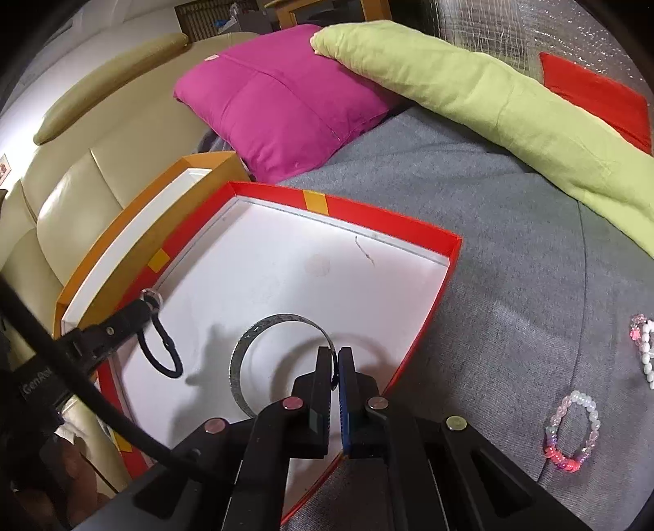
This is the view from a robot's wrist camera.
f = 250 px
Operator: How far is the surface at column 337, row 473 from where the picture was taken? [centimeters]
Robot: 10.8 cm
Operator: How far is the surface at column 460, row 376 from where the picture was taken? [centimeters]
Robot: 12.6 cm
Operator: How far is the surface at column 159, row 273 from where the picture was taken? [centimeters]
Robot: 23.7 cm
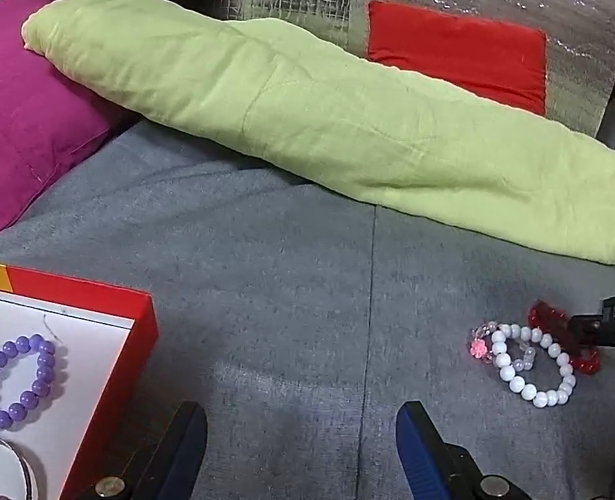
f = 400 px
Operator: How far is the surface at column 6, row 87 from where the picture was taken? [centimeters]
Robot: 30.1 cm
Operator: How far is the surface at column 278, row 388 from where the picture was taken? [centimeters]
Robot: 19.8 cm
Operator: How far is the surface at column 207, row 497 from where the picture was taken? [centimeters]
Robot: 14.3 cm
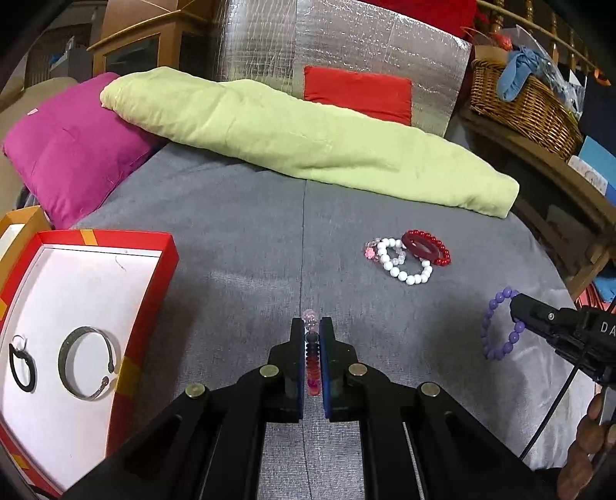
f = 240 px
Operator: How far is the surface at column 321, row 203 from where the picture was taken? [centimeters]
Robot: 31.5 cm
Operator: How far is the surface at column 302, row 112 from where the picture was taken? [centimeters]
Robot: 33.3 cm
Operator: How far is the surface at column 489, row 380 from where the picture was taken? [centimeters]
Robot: 15.1 cm
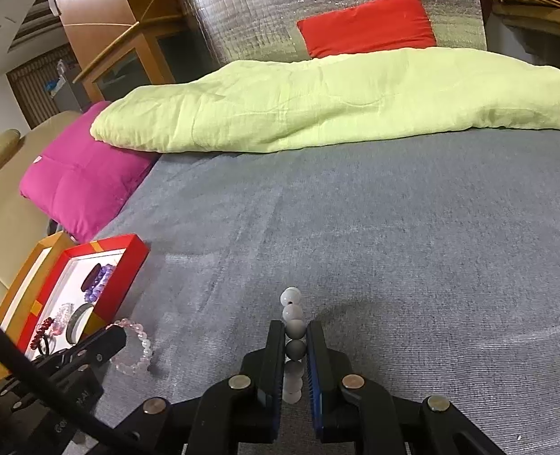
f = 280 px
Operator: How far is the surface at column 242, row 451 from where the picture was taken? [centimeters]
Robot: 12.5 cm
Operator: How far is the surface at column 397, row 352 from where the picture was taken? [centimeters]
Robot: 14.5 cm
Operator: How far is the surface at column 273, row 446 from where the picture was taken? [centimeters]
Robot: 12.3 cm
